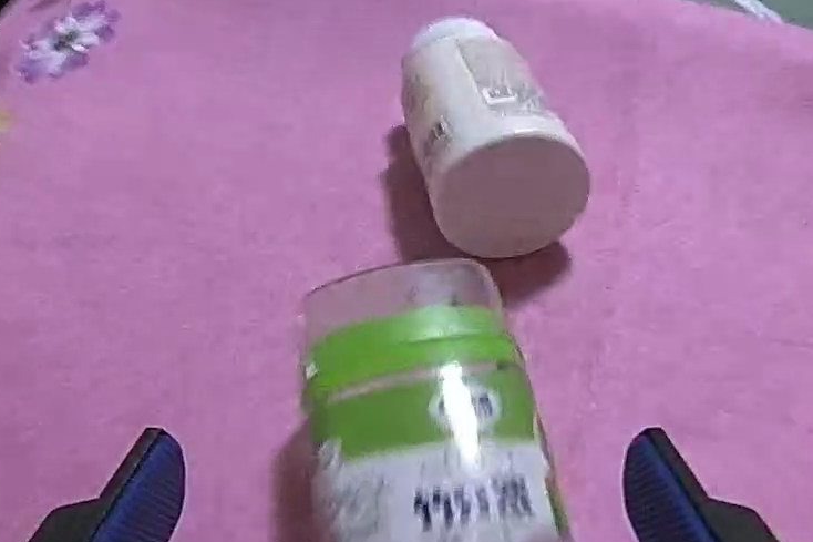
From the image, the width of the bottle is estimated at two inches.
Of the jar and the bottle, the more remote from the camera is the bottle.
